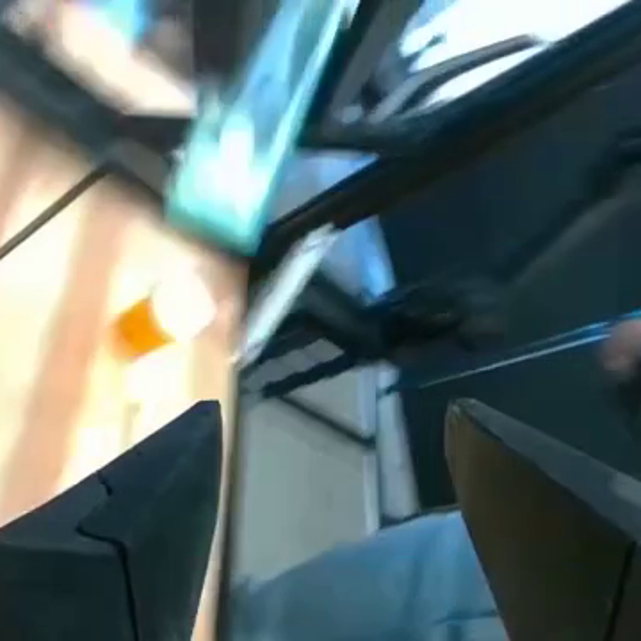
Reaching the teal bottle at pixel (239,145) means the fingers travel 1.9 cm to the left, 5.0 cm up and 2.9 cm forward.
